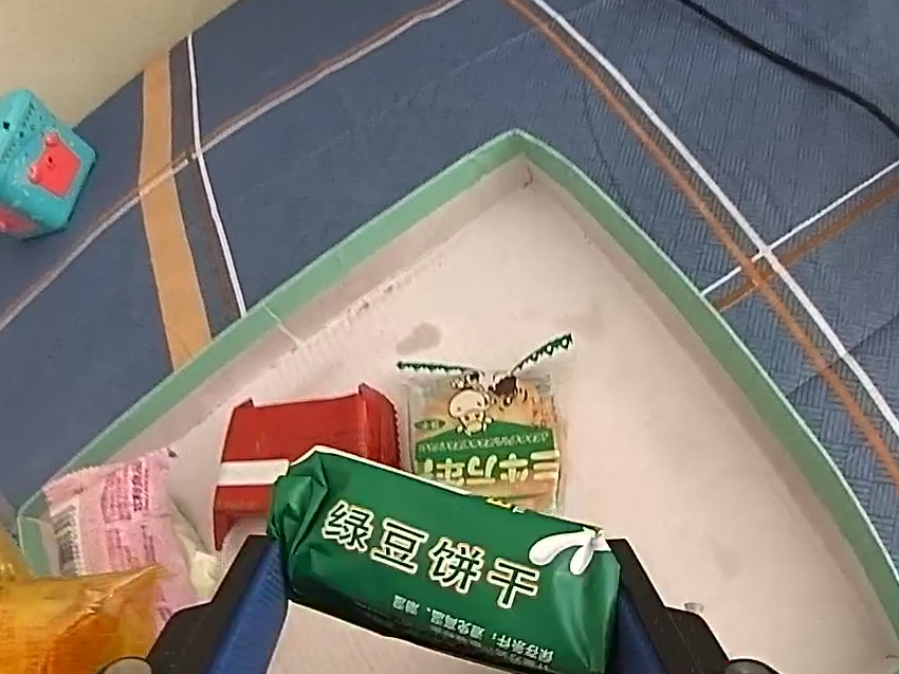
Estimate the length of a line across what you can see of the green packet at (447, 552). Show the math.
Real span: about 2.7 cm
Opposite edges: (420, 644), (465, 492)
Apparent span = sqrt((465 - 420)^2 + (644 - 492)^2) = 159 px
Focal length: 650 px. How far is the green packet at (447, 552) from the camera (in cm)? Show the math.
Distance from the camera = focal length * real span / apparent span = 650 * 2.7 / 159 = 11.0 cm
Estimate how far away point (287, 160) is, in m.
0.314
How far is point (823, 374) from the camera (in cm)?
18.8
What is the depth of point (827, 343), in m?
0.191
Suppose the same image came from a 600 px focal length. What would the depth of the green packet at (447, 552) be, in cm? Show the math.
Distance from the camera = focal length * real span / apparent span = 600 * 2.7 / 159 = 10.2 cm
